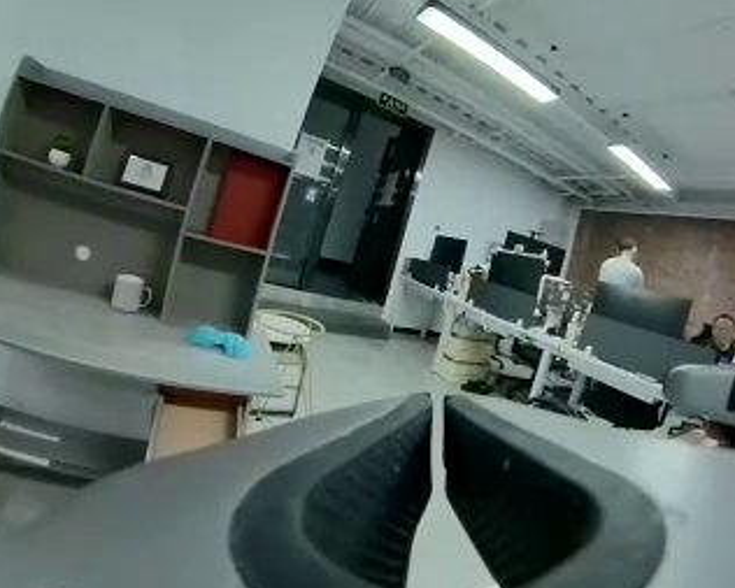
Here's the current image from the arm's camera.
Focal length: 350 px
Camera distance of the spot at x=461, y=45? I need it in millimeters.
About 1763 millimeters.
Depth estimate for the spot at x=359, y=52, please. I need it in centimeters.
About 301.3 centimeters.
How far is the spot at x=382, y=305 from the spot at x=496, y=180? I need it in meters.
About 2.371 meters.
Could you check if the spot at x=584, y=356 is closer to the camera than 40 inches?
Nope.
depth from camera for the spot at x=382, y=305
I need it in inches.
About 175.1 inches.
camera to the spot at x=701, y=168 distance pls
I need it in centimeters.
About 268.5 centimeters.
